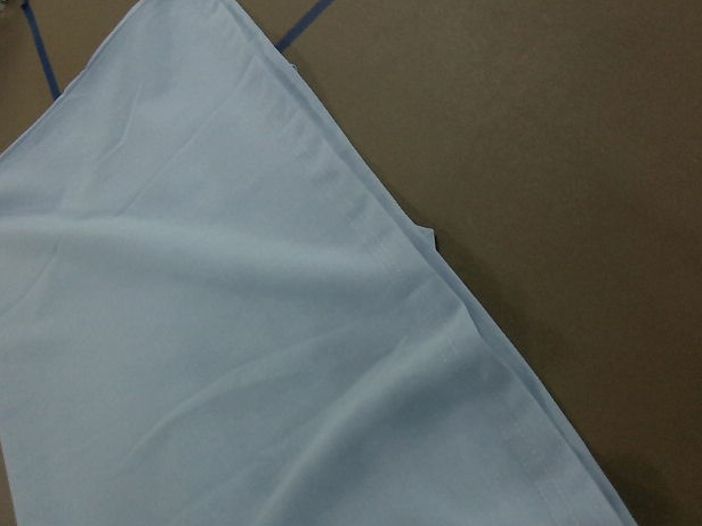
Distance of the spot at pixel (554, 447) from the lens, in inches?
roughly 8.8 in

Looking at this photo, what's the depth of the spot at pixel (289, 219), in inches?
roughly 12.6 in

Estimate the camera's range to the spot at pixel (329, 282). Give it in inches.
roughly 11.6 in

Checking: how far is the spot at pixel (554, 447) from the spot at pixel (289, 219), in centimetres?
roughly 18.9 cm

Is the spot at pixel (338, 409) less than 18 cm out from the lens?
no

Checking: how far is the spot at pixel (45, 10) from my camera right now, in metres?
roughly 0.551 m

